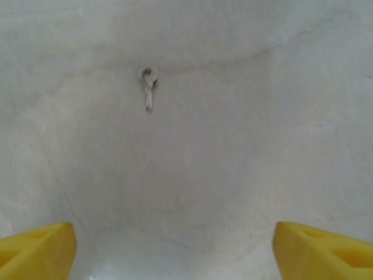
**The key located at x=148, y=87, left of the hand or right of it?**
Should be left.

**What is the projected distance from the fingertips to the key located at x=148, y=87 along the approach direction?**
0.113 meters or so.

